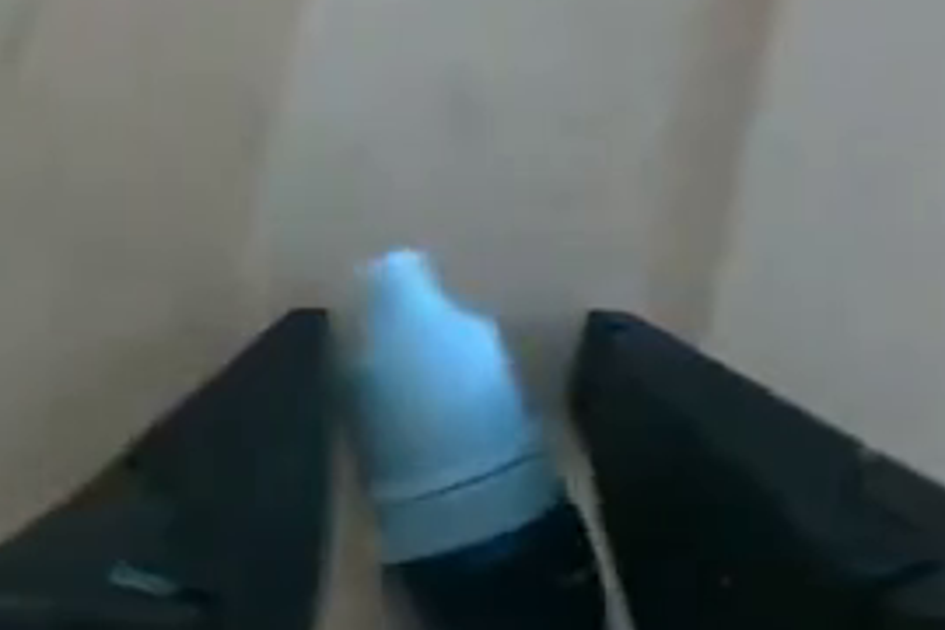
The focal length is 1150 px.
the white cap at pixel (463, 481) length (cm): 2.3
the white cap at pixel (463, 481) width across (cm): 1.3
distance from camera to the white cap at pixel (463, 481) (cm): 8.5
